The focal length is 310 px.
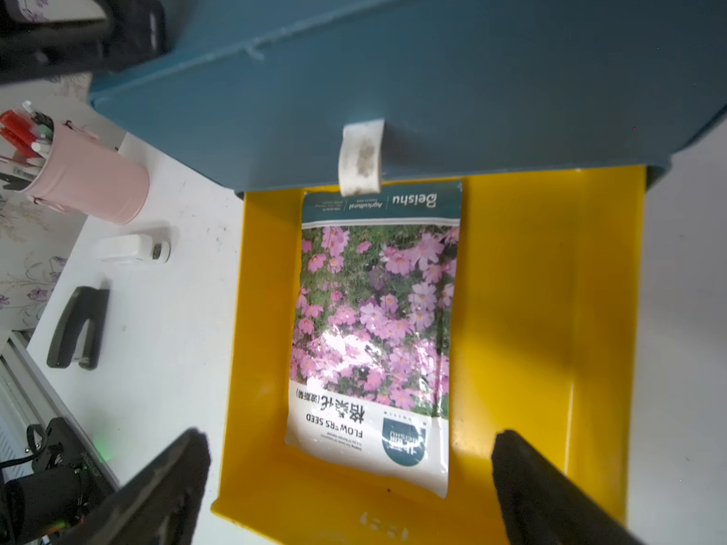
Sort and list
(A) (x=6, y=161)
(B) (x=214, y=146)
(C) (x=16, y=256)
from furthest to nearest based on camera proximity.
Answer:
(C) (x=16, y=256), (A) (x=6, y=161), (B) (x=214, y=146)

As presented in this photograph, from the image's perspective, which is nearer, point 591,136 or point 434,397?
point 591,136

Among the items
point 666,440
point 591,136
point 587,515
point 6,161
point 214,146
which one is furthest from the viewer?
point 6,161

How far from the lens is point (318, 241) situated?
21.1 cm

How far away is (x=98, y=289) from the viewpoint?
40.5cm

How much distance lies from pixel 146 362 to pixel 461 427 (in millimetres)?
373

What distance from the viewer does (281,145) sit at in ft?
0.369

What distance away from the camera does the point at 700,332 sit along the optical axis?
0.694ft

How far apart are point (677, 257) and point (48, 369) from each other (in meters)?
0.723

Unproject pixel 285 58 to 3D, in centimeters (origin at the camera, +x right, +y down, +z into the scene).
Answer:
(-2.0, -5.1, 7.8)

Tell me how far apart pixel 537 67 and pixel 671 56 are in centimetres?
2.5

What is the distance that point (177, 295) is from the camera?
37.3cm

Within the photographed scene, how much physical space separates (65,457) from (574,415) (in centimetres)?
54.5

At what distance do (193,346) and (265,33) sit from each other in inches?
13.86

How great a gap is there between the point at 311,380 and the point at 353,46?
0.180m

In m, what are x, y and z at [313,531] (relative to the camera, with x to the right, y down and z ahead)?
(-0.027, 0.129, 0.166)

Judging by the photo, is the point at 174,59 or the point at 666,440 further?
the point at 666,440

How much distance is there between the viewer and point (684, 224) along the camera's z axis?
0.224 metres

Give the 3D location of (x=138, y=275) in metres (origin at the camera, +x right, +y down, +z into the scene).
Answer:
(-0.308, 0.004, 0.406)

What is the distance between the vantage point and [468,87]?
3.22 inches

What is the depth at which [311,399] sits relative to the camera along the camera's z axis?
206 millimetres

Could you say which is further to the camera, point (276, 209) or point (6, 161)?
point (6, 161)

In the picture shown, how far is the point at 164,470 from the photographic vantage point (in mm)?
72
